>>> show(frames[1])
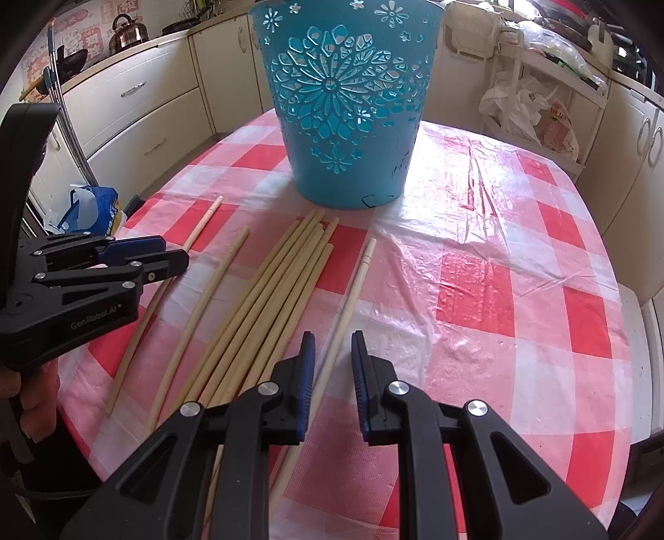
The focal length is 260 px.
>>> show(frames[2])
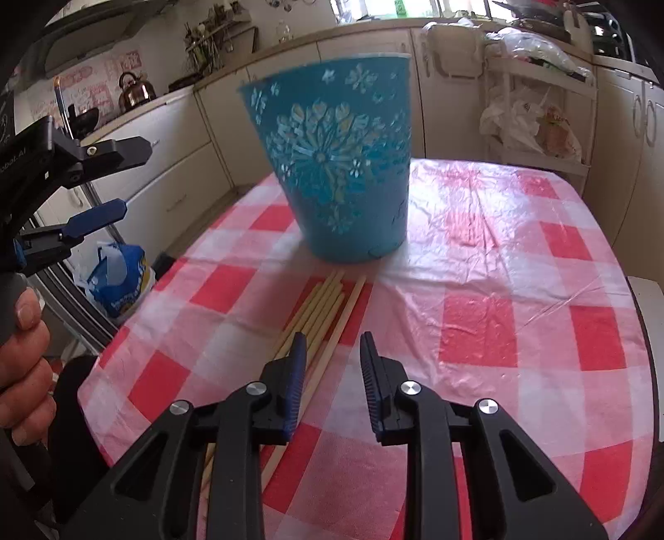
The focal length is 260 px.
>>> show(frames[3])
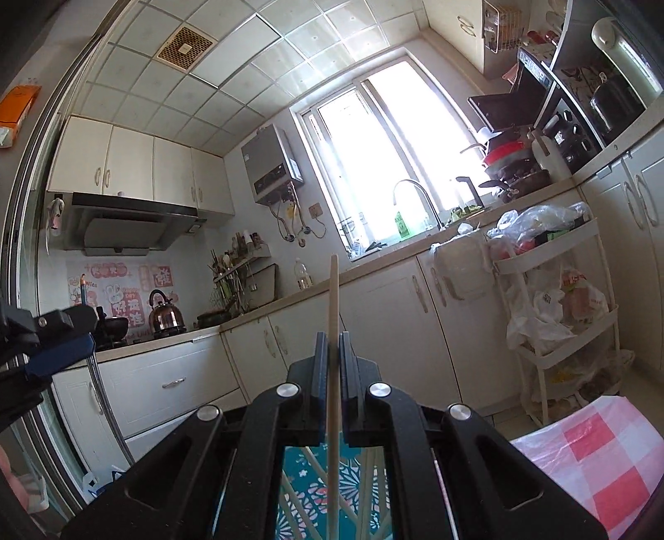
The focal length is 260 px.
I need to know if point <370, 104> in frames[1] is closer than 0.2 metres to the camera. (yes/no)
yes

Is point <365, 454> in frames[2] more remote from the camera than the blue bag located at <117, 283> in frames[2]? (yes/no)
no

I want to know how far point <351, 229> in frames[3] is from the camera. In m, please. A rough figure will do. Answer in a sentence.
I'd estimate 1.69 metres.

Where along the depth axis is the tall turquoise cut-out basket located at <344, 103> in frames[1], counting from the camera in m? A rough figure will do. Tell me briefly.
Around 0.12 metres.

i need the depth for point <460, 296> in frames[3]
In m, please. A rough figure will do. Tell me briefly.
Estimated at 0.75 metres.

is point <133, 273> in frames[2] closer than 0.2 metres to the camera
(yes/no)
no

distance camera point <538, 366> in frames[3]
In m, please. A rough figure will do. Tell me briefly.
Somewhere near 0.50 metres.

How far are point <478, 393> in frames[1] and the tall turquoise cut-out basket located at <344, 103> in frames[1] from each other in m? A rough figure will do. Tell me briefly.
Best guess: 0.17 metres.

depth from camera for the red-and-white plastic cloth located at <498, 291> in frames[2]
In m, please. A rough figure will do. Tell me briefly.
Depth: 0.16 metres.

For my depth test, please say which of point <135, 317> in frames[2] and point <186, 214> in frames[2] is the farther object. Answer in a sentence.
Point <186, 214> in frames[2] is further away.

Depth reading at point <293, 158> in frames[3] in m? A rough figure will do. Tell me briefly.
Around 1.73 metres.

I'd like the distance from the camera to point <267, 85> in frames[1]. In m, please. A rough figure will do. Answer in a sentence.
It's roughly 0.91 metres from the lens.

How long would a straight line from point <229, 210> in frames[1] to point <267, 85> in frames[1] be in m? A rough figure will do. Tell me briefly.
Estimated: 1.13 metres.

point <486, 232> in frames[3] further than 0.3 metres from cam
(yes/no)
yes

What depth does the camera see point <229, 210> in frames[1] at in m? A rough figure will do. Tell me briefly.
Maybe 0.20 metres.

